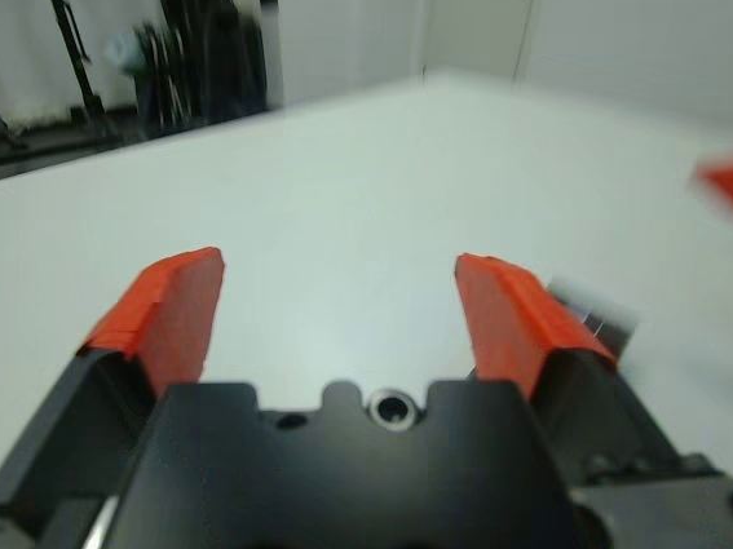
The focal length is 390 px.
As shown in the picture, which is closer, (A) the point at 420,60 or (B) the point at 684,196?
(B) the point at 684,196

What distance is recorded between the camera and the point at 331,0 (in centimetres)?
297.3

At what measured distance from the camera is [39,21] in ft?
8.573

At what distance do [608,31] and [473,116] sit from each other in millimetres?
2342

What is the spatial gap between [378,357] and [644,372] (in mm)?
178

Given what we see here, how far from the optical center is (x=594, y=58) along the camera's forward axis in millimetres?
2611

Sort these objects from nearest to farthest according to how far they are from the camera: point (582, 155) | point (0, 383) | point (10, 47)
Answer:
point (0, 383) → point (582, 155) → point (10, 47)

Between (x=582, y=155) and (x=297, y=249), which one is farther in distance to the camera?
(x=582, y=155)

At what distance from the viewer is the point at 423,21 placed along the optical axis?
11.503 ft

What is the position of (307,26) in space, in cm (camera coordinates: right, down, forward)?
(-44.3, -182.9, 294.8)

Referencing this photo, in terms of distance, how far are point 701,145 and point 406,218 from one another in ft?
2.439

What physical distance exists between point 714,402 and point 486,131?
2.071 feet

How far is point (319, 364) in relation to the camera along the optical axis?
0.802 ft

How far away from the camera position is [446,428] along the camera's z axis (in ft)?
0.174

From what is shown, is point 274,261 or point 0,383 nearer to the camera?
point 0,383

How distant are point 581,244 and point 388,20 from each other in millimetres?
3546

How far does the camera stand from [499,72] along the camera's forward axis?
3216 millimetres

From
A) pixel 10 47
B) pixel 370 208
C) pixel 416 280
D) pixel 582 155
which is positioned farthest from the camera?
pixel 10 47

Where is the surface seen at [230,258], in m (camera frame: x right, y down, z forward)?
(-0.121, -0.014, 0.341)

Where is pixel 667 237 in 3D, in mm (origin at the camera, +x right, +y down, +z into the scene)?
(328, -40, 446)

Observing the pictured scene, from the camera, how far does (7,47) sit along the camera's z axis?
2.564 m

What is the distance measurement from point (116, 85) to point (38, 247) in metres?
3.550

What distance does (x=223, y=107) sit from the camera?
8.053 ft
